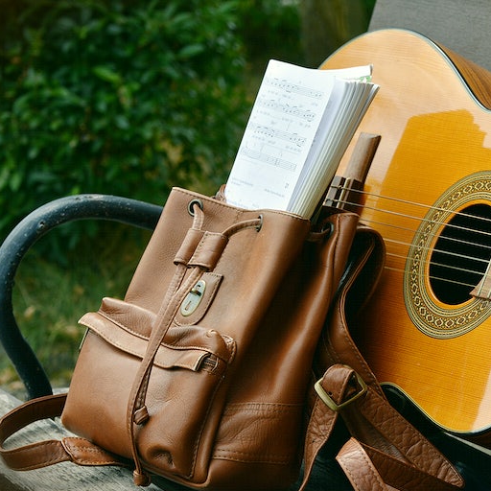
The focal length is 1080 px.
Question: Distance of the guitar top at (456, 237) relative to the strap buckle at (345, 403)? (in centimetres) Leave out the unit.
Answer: 19.3

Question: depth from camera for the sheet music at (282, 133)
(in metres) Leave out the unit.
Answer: 0.917

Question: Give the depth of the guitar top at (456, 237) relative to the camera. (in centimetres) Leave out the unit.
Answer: 93.4

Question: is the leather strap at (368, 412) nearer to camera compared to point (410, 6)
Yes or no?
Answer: yes

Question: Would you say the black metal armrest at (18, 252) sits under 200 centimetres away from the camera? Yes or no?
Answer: yes

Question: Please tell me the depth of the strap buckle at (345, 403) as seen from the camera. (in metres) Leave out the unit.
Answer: 0.827

